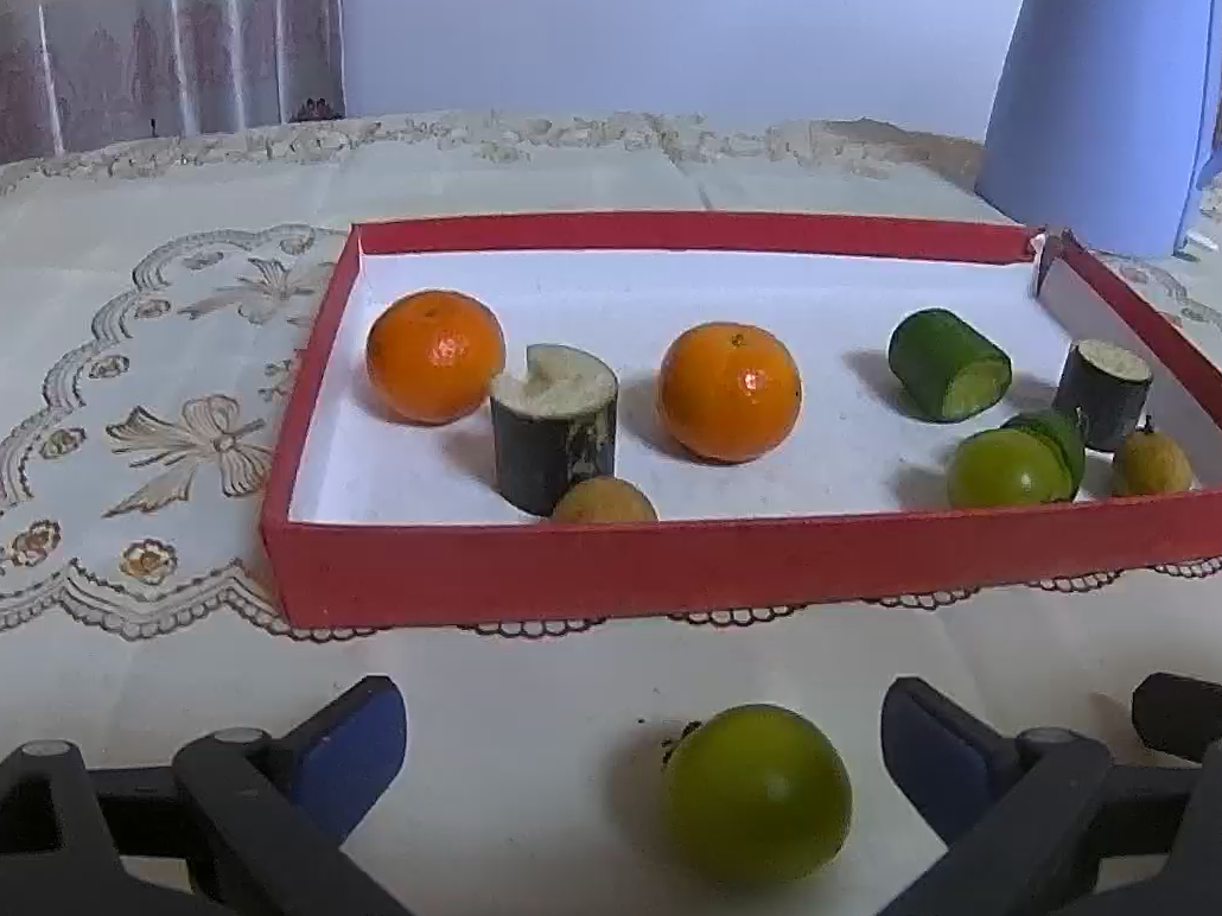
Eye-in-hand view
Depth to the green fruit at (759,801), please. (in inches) 5.7 inches, roughly.
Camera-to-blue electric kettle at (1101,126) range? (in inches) Around 18.0 inches.
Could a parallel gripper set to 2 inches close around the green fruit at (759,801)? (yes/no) yes
